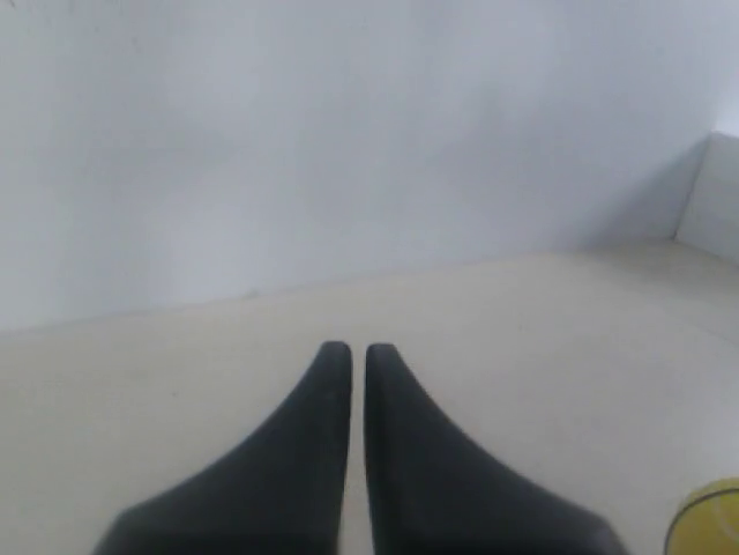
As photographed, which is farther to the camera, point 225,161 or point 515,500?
point 225,161

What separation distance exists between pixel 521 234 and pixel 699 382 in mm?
319

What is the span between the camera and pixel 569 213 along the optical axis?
0.904m

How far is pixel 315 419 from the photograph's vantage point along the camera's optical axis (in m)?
0.083

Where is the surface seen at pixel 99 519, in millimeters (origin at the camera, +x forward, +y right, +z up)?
(364, -170, -170)

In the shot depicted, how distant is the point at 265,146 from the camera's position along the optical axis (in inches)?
23.30

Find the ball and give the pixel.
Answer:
[709,523]

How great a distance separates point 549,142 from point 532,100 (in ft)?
0.265

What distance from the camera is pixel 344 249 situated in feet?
2.325

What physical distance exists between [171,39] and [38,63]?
0.352 ft

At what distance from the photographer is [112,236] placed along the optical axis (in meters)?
0.547

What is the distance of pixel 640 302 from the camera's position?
2.681 feet

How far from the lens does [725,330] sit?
2.527 ft

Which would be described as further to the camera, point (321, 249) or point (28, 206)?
point (321, 249)

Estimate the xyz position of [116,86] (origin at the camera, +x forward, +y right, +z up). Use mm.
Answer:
(499, -219, 144)

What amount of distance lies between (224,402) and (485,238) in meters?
0.478

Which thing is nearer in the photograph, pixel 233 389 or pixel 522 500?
pixel 522 500

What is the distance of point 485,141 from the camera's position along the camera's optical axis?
2.450ft
